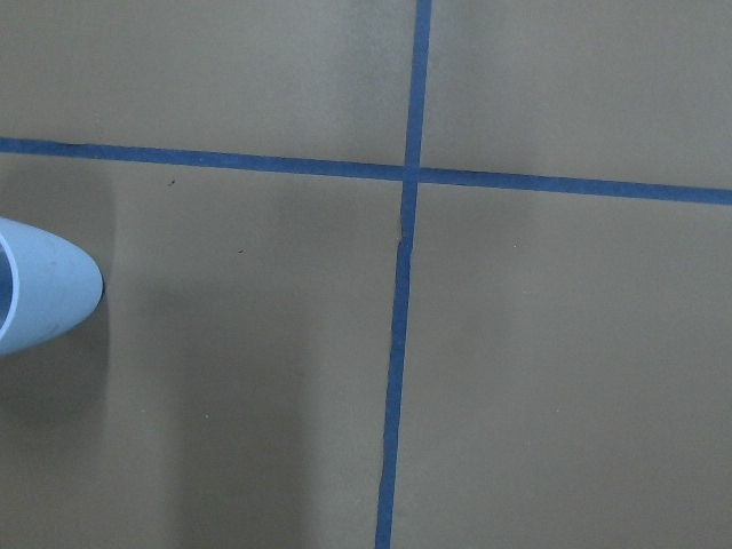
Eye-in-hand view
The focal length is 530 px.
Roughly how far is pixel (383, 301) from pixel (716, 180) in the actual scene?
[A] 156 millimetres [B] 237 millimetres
B
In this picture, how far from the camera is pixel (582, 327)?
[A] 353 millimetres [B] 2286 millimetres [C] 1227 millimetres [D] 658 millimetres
A
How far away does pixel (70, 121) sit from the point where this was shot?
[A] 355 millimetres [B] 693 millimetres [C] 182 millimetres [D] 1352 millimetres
A
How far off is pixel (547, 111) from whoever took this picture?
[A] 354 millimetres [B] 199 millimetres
A
